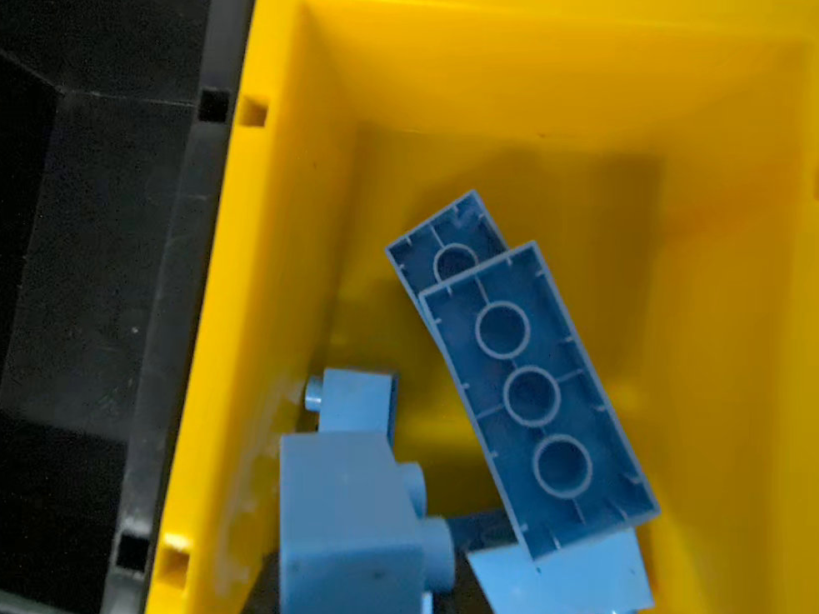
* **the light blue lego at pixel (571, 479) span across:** 0.031 m
